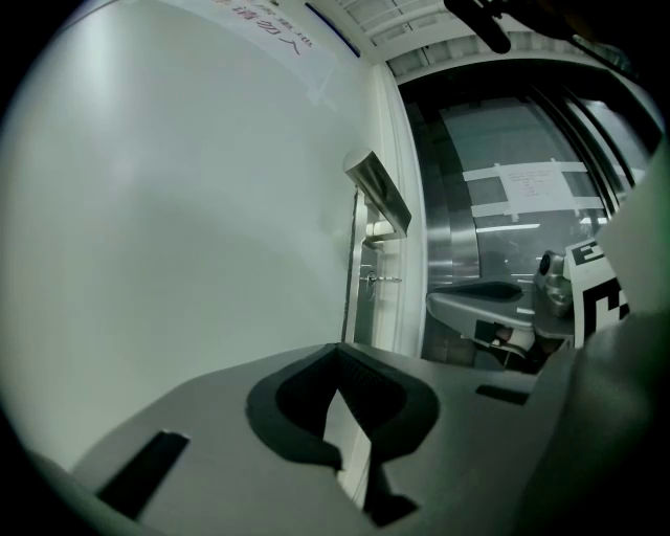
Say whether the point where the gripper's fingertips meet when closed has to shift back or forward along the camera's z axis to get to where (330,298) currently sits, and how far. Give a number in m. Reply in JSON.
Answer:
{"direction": "forward", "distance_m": 0.055}

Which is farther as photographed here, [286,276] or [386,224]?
[386,224]

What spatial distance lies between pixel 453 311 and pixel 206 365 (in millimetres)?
183

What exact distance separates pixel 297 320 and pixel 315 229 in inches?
3.41

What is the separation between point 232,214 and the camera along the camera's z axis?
0.09 meters

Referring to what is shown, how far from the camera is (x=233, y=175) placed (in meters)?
0.09

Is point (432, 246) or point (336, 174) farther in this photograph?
point (432, 246)

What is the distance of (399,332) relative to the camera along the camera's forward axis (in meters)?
0.23

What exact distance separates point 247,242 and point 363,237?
0.449 ft

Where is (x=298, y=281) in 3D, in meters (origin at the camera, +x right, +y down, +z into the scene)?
(-0.032, 0.012, 0.134)

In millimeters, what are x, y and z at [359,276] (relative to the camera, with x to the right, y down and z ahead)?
(29, 12, 189)

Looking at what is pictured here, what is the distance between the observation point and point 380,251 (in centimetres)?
23.3

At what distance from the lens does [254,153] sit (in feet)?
0.33

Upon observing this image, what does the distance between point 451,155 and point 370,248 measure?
0.80m

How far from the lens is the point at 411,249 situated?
27.3 cm

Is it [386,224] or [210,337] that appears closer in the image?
[210,337]

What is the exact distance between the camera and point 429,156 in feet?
1.73

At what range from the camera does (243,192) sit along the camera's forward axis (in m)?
0.10

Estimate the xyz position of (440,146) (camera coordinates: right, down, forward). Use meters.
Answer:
(0.519, -0.603, 0.584)

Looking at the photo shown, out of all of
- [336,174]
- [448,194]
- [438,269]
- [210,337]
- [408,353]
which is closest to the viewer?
[210,337]

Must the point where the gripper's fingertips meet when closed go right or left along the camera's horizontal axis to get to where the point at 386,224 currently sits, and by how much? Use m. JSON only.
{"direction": "right", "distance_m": 0.058}

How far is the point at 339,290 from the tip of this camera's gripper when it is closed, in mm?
72

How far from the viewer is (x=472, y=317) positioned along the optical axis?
0.311 ft

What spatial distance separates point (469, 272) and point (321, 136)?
60.8 cm

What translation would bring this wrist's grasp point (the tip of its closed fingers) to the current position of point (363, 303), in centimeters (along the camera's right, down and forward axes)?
(2.8, -0.8, 8.5)

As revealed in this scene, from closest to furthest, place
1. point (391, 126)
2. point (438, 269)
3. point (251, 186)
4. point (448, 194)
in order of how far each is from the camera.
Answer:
point (251, 186)
point (391, 126)
point (438, 269)
point (448, 194)

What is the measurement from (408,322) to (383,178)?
23.6 centimetres
